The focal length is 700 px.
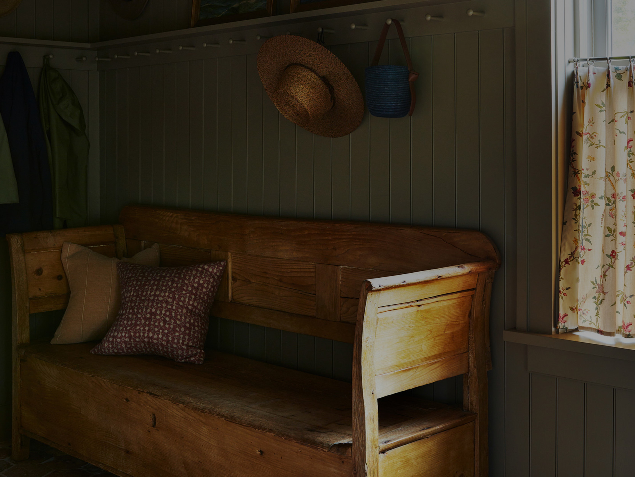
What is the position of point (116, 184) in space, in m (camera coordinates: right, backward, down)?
(-1.03, -3.59, -0.27)

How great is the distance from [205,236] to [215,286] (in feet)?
0.94

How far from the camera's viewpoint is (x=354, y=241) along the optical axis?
2455mm

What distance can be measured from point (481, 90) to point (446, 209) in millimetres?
400

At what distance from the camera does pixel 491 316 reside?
2.24 m

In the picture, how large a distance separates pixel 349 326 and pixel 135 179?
1.56 m

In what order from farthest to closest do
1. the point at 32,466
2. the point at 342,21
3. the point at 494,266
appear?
the point at 32,466, the point at 342,21, the point at 494,266

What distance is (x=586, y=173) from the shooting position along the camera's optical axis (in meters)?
2.09

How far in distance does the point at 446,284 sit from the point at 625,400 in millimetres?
613

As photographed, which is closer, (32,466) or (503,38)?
(503,38)

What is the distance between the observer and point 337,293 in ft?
8.21

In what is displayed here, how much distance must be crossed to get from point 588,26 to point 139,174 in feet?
7.22

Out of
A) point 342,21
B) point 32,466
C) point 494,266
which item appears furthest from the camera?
point 32,466

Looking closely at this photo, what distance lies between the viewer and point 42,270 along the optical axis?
10.2 feet

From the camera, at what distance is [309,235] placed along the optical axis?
2599mm

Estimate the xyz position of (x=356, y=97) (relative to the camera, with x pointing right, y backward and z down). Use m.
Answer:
(0.14, -2.43, -0.49)

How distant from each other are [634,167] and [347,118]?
3.19 ft

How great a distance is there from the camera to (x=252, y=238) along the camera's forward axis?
2797 millimetres

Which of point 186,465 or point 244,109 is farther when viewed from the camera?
point 244,109

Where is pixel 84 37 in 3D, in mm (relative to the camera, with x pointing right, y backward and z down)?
(-1208, -3632, -1041)

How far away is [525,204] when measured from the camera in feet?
6.98

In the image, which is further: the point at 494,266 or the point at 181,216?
the point at 181,216

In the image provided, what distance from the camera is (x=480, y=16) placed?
2.20 m
